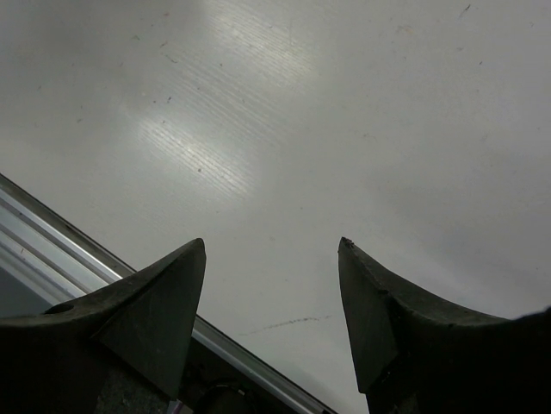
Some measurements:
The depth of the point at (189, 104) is 329 mm.
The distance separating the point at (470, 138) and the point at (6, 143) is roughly 485 mm.
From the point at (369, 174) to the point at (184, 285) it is 223 mm.
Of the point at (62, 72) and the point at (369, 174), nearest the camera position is the point at (369, 174).
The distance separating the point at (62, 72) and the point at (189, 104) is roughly 150 mm.
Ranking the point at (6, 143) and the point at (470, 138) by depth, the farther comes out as the point at (6, 143).
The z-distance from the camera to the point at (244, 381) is 356 mm.
